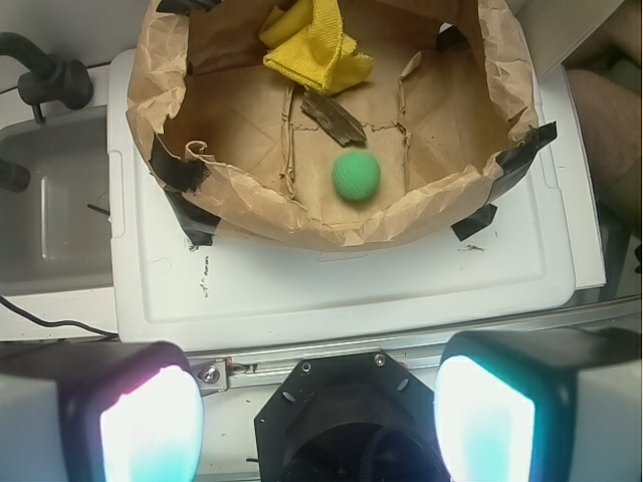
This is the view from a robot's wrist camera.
black faucet (x, y) = (45, 75)
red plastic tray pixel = No red plastic tray visible.
